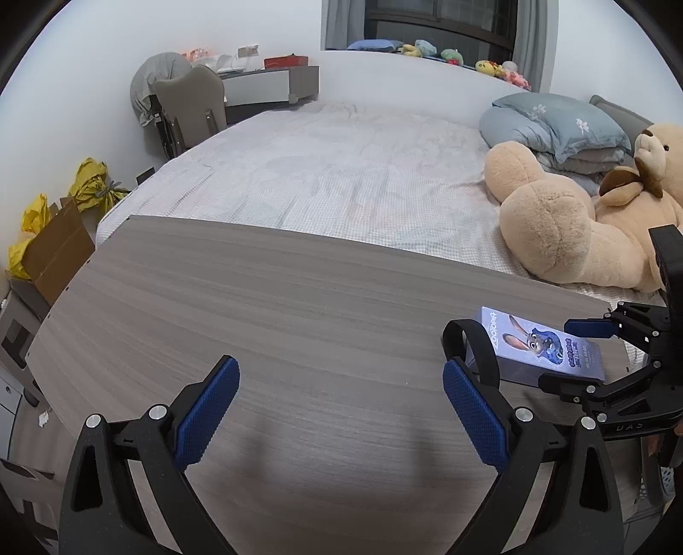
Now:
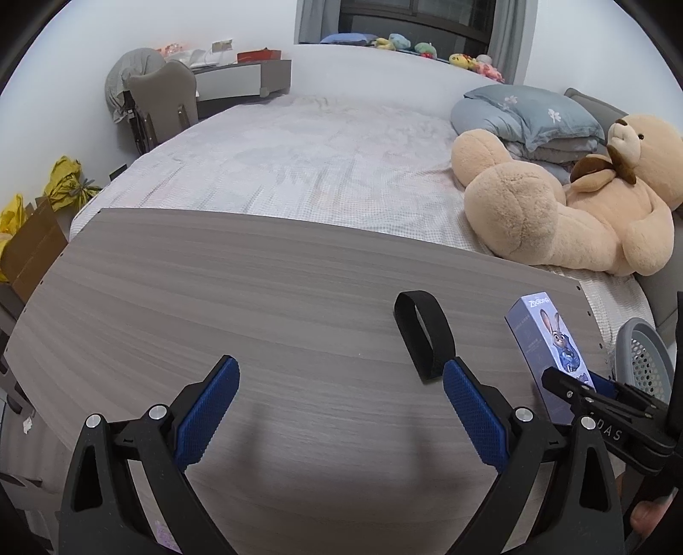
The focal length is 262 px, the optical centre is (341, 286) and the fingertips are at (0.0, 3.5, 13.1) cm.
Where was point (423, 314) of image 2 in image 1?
[472, 342]
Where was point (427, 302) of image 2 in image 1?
[477, 331]
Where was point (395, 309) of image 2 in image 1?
[443, 337]
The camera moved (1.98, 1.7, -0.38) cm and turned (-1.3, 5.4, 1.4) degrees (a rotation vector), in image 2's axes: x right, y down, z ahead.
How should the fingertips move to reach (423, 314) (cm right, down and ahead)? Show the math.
Same point in image 1: (472, 342)
Lens distortion: too large to triangulate
Estimated depth ≈ 17.2 cm
Right of the camera = (x - centre x) * depth / focal length = (423 - 341) * 17.2 / 262 = 5.4 cm
Down from the camera = (y - centre y) * depth / focal length = (314 - 286) * 17.2 / 262 = 1.8 cm
From the fingertips = (right, down, depth) - fingertips = (5.4, 1.8, 17.2) - (0.0, 3.5, 13.1) = (5.4, -1.7, 4.1) cm
If I closed now, would that point be between the fingertips? no
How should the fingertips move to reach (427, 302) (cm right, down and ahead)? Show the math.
Same point in image 1: (477, 331)
Lens distortion: too large to triangulate
Estimated depth ≈ 17.8 cm
Right of the camera ≈ 6.1 cm
Down from the camera ≈ 1.2 cm
From the fingertips = (right, down, depth) - fingertips = (6.1, 1.2, 17.8) - (0.0, 3.5, 13.1) = (6.1, -2.3, 4.7) cm
If I closed now, would that point be between the fingertips? no
